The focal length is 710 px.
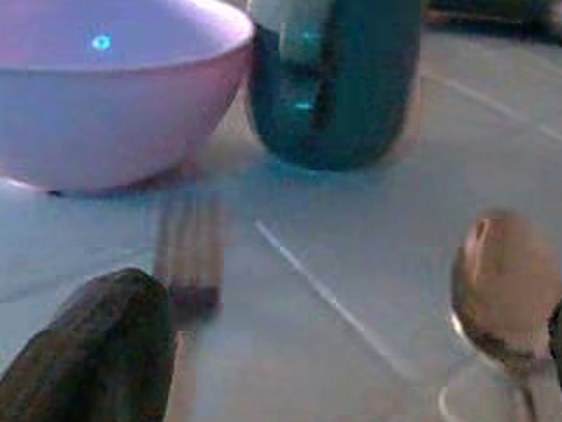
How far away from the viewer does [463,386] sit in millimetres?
189

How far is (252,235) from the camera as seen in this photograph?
25.4 centimetres

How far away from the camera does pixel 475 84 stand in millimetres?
439

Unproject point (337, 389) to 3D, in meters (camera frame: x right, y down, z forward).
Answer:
(0.015, 0.047, 0.185)

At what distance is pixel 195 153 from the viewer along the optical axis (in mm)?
305

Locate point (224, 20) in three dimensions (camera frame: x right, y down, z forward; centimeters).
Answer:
(-2.3, -7.9, 30.3)

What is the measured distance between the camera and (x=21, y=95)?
0.699ft

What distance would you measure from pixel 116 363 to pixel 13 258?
0.16 meters

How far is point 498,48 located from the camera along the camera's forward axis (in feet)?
1.71

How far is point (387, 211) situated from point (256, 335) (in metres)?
0.10

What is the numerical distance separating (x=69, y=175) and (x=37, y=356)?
7.05 inches

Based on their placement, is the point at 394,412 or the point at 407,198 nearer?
the point at 394,412

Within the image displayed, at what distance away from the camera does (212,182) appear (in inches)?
11.26

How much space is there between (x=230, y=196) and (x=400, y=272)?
0.07 metres

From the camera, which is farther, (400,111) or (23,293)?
(400,111)

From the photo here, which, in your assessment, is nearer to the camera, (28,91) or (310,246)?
(28,91)

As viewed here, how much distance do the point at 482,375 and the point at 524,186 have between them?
149 millimetres

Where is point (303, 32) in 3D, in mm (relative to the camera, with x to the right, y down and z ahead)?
(9, -66, 271)

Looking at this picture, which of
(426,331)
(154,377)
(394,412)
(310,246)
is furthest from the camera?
(310,246)

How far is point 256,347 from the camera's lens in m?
0.20

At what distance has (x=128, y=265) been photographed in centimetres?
22.7

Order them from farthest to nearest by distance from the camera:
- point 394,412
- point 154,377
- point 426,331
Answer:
1. point 426,331
2. point 394,412
3. point 154,377

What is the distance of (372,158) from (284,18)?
71 mm
